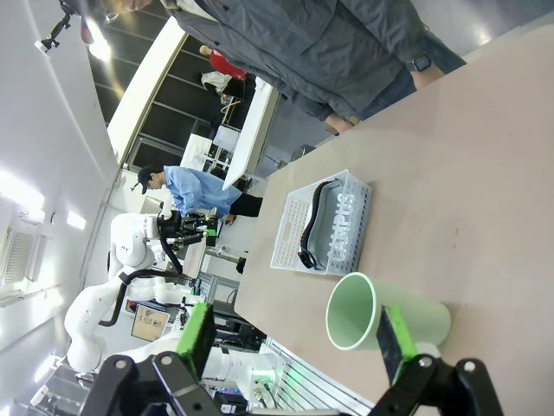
<question>I want to know how far the spot at (x=333, y=26) is from the cup @ (x=422, y=319).
[A] 100 cm [B] 58 cm</question>
<answer>B</answer>
<question>From where this photo was taken, how far away is the spot at (x=509, y=393)?
[A] 25 cm [B] 16 cm</question>
<answer>A</answer>
<question>need distance the spot at (x=434, y=298) to the spot at (x=436, y=90)
[A] 73 cm [B] 39 cm</question>
<answer>B</answer>
